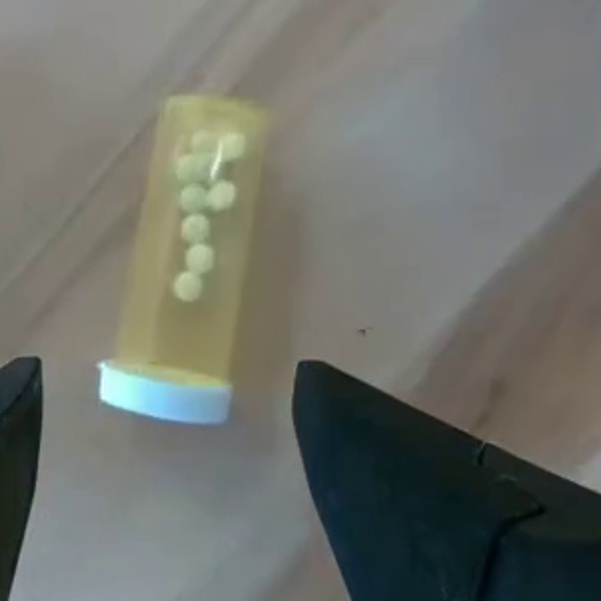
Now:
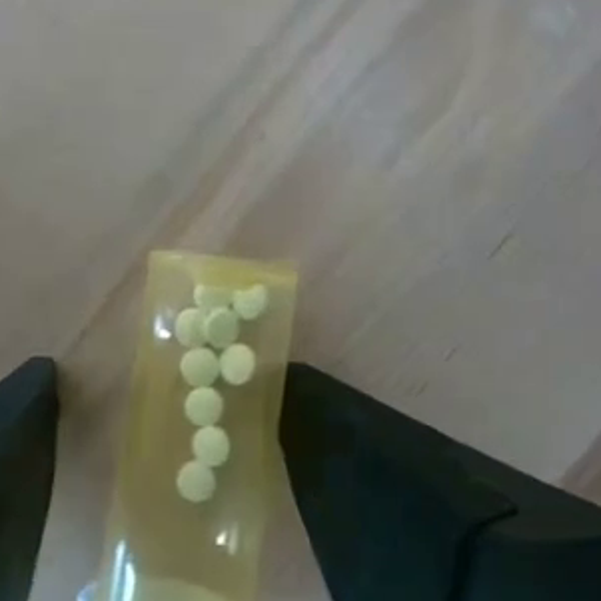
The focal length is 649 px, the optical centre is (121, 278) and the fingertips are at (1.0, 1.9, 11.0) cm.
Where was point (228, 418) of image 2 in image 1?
[214, 236]
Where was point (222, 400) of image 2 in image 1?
[209, 224]
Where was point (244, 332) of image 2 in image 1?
[228, 171]
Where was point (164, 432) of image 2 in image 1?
[166, 249]
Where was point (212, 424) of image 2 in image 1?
[201, 242]
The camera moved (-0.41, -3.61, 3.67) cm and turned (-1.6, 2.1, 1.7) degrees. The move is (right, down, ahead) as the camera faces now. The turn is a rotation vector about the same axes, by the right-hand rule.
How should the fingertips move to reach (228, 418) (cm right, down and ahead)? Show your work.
In image 1: (214, 236)
Lens distortion: small
With the camera's turn undone = (214, 236) rotated by (1.6, -2.1, -1.7) degrees = (188, 216)
Parallax in y = 216 - 418 = -202 px
Pixels from centre = 216 - 278 = -62 px
Depth = (focal length * move down - pixels from centre * move ahead) / parallax = (649 * (-3.61) - (-62) * 3.67) / (-202) = (-2342.89 - (-227.54)) / (-202) = -2115.35 / (-202) = 10.5 cm
Right of the camera = (x - centre x) * depth / focal length = (228 - 121) * 10.5 / 649 = 1.7 cm
Down from the camera = (y - centre y) * depth / focal length = (418 - 278) * 10.5 / 649 = 2.3 cm
Offset = (right, down, depth) - fingertips = (1.7, 2.3, 10.5) - (1.0, 1.9, 11.0) = (0.7, 0.4, -0.5) cm
Between the fingers? yes
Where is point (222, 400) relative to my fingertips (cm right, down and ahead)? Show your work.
In image 1: (209, 224)
Lens distortion: small
With the camera's turn undone = (209, 224) rotated by (1.6, -2.1, -1.7) degrees = (183, 204)
Parallax in y = 204 - 400 = -196 px
Pixels from centre = 204 - 278 = -74 px
Depth = (focal length * move down - pixels from centre * move ahead) / parallax = (649 * (-3.61) - (-74) * 3.67) / (-196) = (-2342.89 - (-271.58)) / (-196) = -2071.31 / (-196) = 10.6 cm
Right of the camera = (x - centre x) * depth / focal length = (222 - 121) * 10.6 / 649 = 1.6 cm
Down from the camera = (y - centre y) * depth / focal length = (400 - 278) * 10.6 / 649 = 2.0 cm
Offset = (right, down, depth) - fingertips = (1.6, 2.0, 10.6) - (1.0, 1.9, 11.0) = (0.6, 0.1, -0.4) cm
Between the fingers? yes
